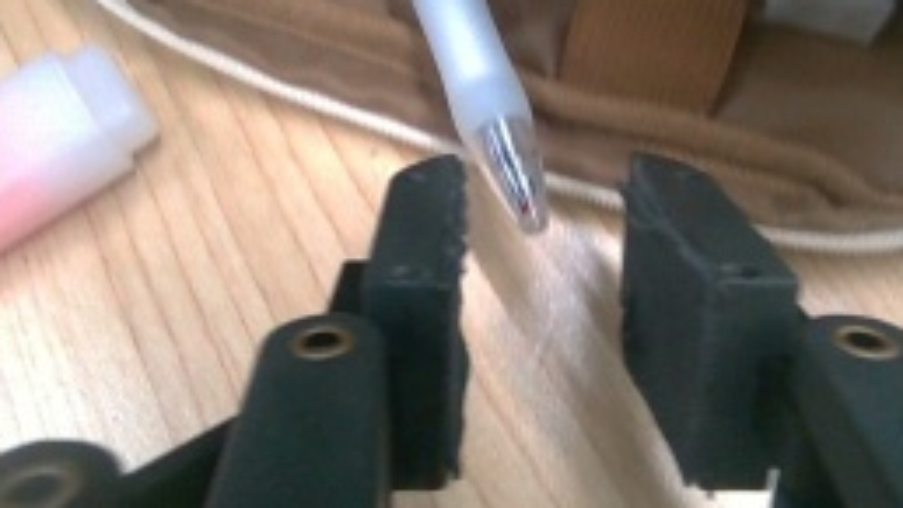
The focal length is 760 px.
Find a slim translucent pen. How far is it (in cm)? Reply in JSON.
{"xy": [488, 103], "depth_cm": 9.7}
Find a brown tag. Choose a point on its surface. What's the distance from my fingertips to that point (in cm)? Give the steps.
Where the fingertips would meet: pixel (538, 218), depth ~ 11.2 cm
Brown tag: pixel (656, 26), depth ~ 12.3 cm
Ahead = object depth - fingertip depth = 12.3 - 11.2 = 1.1 cm
Right of the fingertips ~ 2.0 cm
Down from the fingertips ~ -3.0 cm
Straight-line distance = sqrt(ahead**2 + right**2 + down**2) = sqrt(1.1**2 + 2.0**2 + (-3.0)**2) = 3.8 cm
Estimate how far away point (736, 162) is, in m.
0.119
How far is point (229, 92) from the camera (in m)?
0.141
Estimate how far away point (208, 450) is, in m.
0.064
